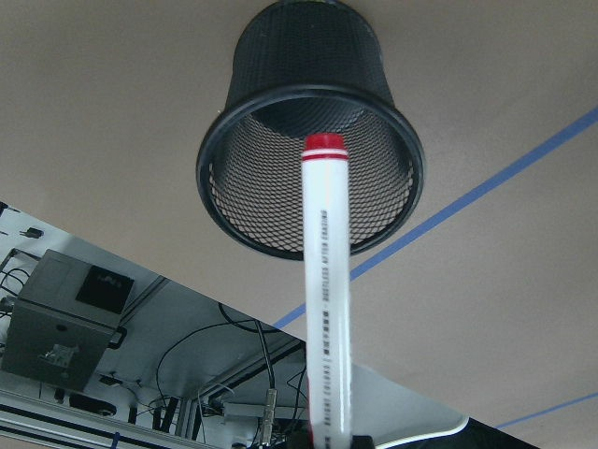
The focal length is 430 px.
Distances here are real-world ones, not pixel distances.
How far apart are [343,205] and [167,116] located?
19.2 centimetres

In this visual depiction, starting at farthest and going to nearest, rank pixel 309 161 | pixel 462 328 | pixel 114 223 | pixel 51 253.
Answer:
pixel 51 253, pixel 462 328, pixel 114 223, pixel 309 161

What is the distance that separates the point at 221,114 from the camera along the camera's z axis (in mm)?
158

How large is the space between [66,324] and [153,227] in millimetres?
1327

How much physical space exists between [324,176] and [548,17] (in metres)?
0.188

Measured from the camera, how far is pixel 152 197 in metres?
0.323

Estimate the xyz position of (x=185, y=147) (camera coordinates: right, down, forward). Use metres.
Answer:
(-0.076, -0.053, 0.290)

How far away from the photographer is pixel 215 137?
0.162 m

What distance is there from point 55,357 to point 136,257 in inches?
59.78

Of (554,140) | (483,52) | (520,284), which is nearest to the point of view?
(483,52)

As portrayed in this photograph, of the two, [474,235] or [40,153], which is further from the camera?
[474,235]

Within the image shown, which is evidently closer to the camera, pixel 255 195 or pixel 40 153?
pixel 255 195

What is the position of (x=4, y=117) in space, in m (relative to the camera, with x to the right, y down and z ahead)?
(-0.187, -0.069, 0.273)

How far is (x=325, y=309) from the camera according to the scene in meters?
0.120

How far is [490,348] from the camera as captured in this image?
47.4 centimetres

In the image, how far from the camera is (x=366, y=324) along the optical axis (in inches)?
17.27

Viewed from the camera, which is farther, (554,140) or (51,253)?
(51,253)

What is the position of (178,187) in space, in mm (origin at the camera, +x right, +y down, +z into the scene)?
(-87, -28, 315)

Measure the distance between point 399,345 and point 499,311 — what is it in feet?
0.355

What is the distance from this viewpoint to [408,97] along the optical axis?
10.23 inches

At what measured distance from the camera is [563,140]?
27.9 centimetres

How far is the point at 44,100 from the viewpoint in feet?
0.871

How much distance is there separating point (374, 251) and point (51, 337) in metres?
1.511
